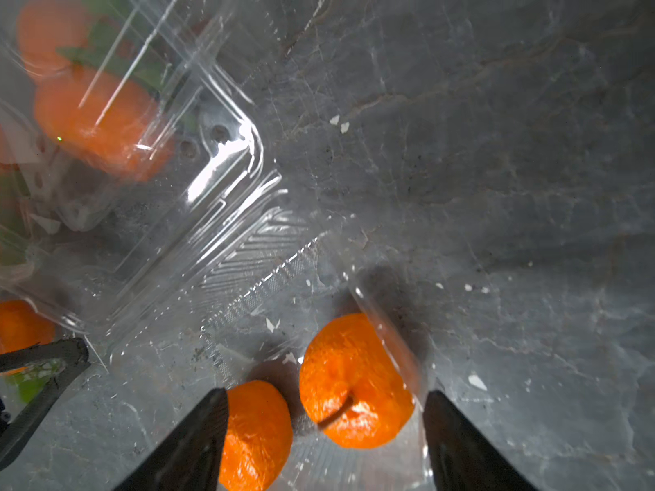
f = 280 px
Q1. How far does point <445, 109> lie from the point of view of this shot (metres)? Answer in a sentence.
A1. The depth is 0.134 m.

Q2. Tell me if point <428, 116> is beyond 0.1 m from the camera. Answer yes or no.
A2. yes

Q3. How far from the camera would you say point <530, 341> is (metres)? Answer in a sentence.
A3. The depth is 0.130 m.

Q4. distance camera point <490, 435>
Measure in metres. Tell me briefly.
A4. Around 0.141 m.

